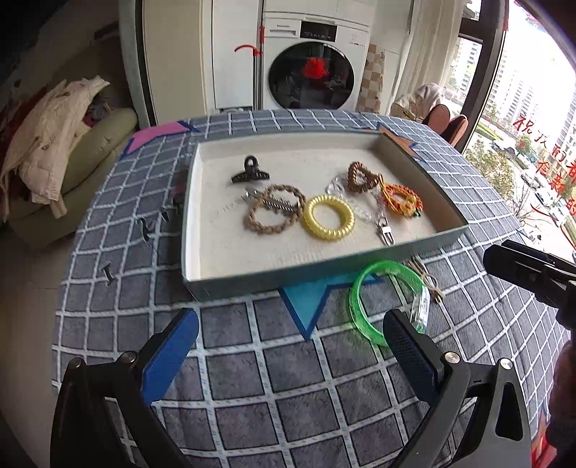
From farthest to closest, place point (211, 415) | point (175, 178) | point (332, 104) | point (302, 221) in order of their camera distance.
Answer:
1. point (332, 104)
2. point (175, 178)
3. point (302, 221)
4. point (211, 415)

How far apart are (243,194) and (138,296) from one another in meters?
0.152

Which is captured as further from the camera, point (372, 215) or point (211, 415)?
point (372, 215)

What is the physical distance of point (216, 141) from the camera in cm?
26.1

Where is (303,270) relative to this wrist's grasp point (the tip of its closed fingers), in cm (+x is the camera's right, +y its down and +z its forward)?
(0.9, -1.8, 2.8)

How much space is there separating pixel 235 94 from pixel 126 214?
46.64 inches

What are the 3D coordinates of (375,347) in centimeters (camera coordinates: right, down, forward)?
(6.6, 7.9, 15.1)

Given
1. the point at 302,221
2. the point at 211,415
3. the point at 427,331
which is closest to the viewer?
the point at 211,415

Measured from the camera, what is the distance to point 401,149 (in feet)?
0.933

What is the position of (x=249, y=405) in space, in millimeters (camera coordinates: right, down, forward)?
(-28, 108, 121)

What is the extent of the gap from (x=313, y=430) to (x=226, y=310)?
0.112 meters

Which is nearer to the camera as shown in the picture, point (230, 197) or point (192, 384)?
point (192, 384)

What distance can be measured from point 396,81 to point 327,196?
62.11 inches

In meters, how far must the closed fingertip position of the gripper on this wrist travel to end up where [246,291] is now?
0.049

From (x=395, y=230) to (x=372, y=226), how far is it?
2.8 centimetres

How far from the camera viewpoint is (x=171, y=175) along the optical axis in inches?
10.27

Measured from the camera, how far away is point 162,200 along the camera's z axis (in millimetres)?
232

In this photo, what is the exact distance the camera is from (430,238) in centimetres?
17.8

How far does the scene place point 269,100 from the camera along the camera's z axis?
1.073 m

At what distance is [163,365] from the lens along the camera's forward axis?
68mm

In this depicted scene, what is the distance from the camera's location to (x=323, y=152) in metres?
0.305

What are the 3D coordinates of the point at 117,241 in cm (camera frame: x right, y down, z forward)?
(-19.5, -0.6, 19.5)

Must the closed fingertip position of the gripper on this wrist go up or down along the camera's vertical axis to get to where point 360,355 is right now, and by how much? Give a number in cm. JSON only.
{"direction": "down", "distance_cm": 4.7}

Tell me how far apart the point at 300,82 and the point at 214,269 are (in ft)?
4.086

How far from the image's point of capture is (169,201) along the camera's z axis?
0.229 metres

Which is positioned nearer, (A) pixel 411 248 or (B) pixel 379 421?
(B) pixel 379 421

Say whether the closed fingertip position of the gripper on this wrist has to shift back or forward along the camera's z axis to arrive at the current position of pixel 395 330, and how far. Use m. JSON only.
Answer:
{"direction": "back", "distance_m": 0.038}
